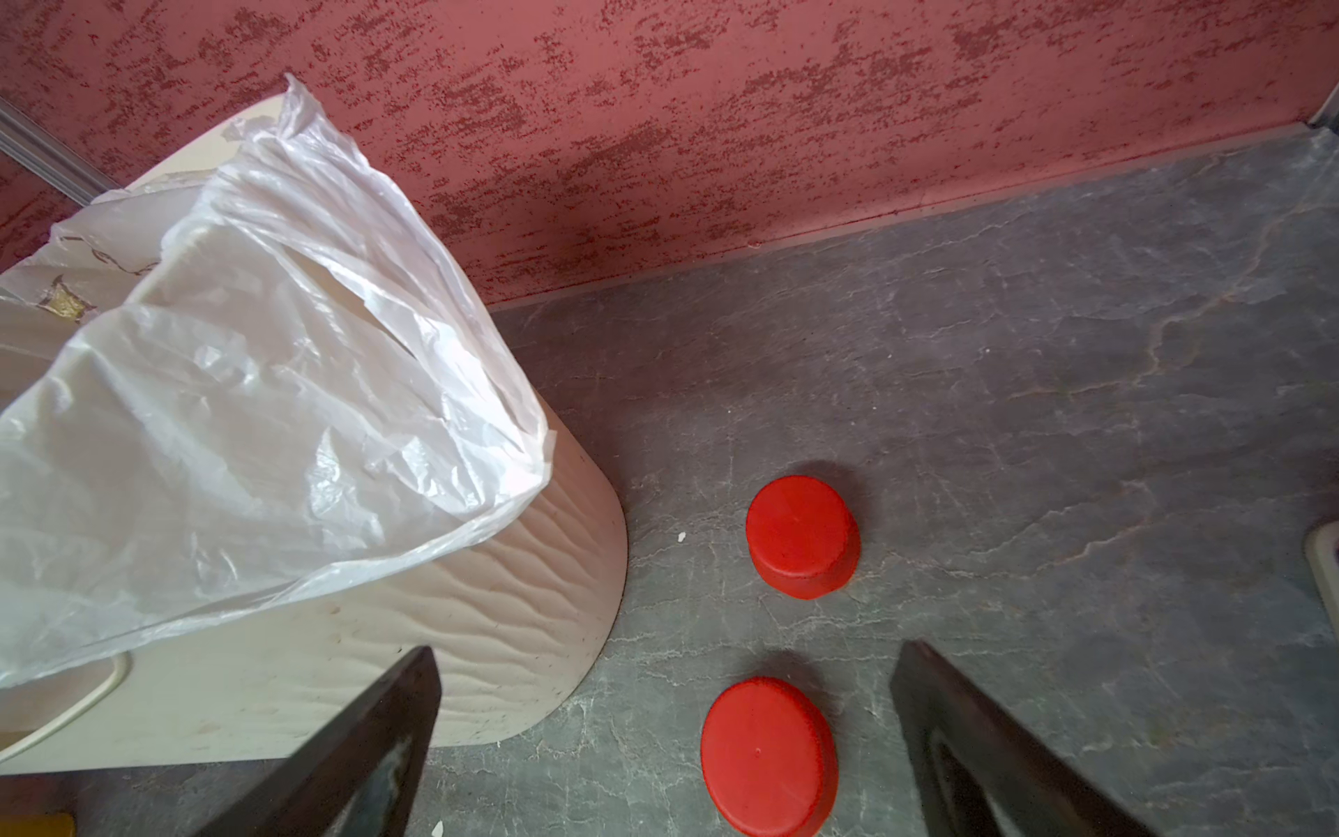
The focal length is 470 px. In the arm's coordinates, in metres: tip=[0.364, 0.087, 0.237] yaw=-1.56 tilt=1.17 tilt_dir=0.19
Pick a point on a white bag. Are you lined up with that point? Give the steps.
White bag: pixel (281, 431)
Spot straight below the gripper: (815, 756)
Error right in the picture ~ -0.096 m
Error up in the picture ~ 0.056 m
Picture right, in the arm's axes = (cos(yaw), sin(yaw)) = (cos(-1.56), sin(-1.56)) = (0.011, -1.000)
Picture up, in the arm's axes = (-sin(yaw), cos(yaw)) = (1.000, 0.011)
Move = error right * picture right + error up * picture up = -0.096 * (0.011, -1.000) + 0.056 * (1.000, 0.011) = (0.055, 0.097) m
Target = tip + move = (0.364, 0.087) + (0.055, 0.097) = (0.419, 0.184) m
Length of the move = sqrt(0.055**2 + 0.097**2) = 0.112 m
Lined up (within 0.02 m)? 0.112 >= 0.02, so no
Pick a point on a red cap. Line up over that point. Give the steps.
Red cap: pixel (802, 533)
Spot straight below the gripper: (815, 756)
Error right in the picture ~ 0.012 m (measured in the arm's xy plane; from this camera angle, the point appears left of the landing spot)
Error up in the picture ~ 0.106 m
Picture right, in the arm's axes = (cos(yaw), sin(yaw)) = (cos(-1.56), sin(-1.56)) = (0.011, -1.000)
Picture up, in the arm's axes = (-sin(yaw), cos(yaw)) = (1.000, 0.011)
Move = error right * picture right + error up * picture up = 0.012 * (0.011, -1.000) + 0.106 * (1.000, 0.011) = (0.106, -0.011) m
Target = tip + move = (0.364, 0.087) + (0.106, -0.011) = (0.470, 0.076) m
Length of the move = sqrt(0.106**2 + (-0.011)**2) = 0.107 m
Already lined up (within 0.02 m)? 0.107 >= 0.02, so no
